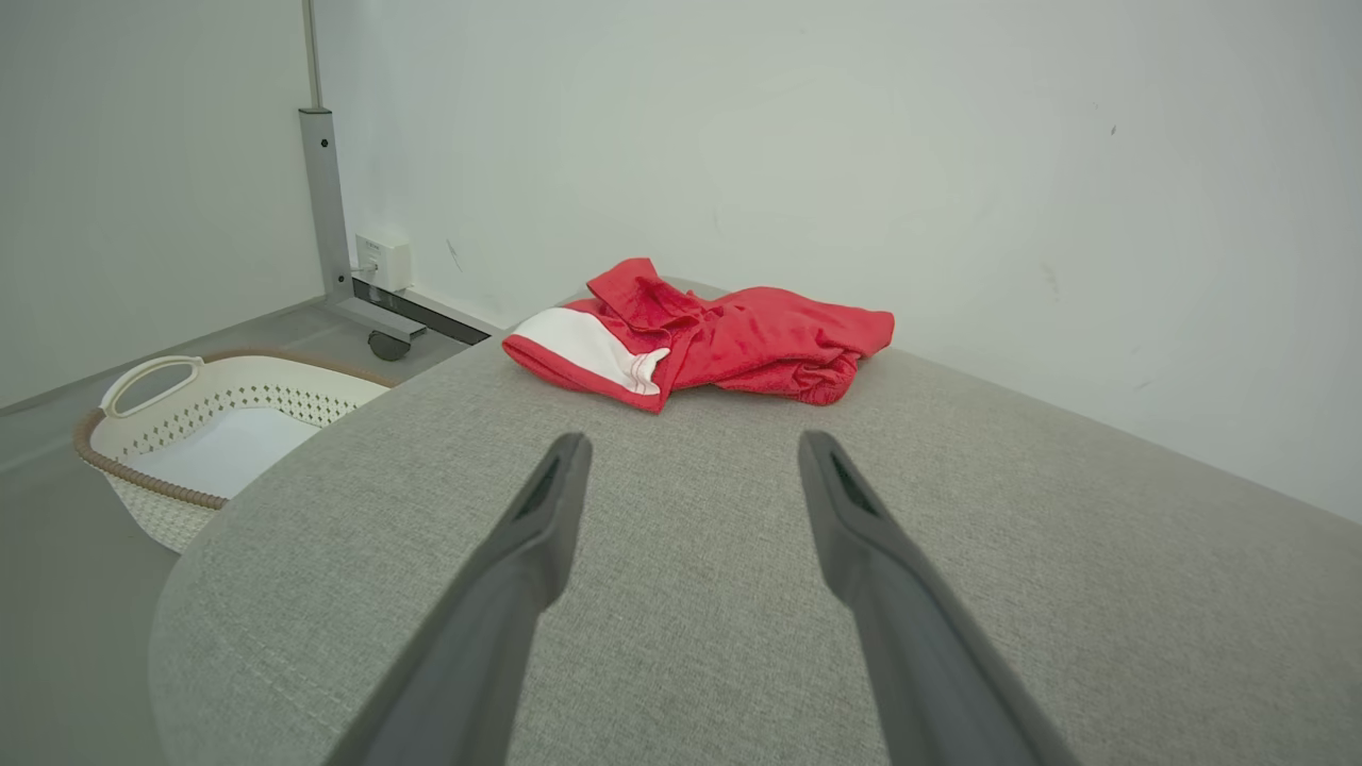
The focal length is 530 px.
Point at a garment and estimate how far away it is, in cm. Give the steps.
Pixel: (645, 342)
Edge pixels: (541, 311), (852, 380)
Size in pixels = sqrt((852 - 541)^2 + (380 - 311)^2) = 319 px
Actual size: about 21.7 cm
Distance from the camera = focal length * actual size / size in pixels = 530 * 21.7 / 319 = 36.1 cm
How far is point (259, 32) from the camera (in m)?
0.688
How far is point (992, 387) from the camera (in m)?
0.461
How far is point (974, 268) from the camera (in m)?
0.649
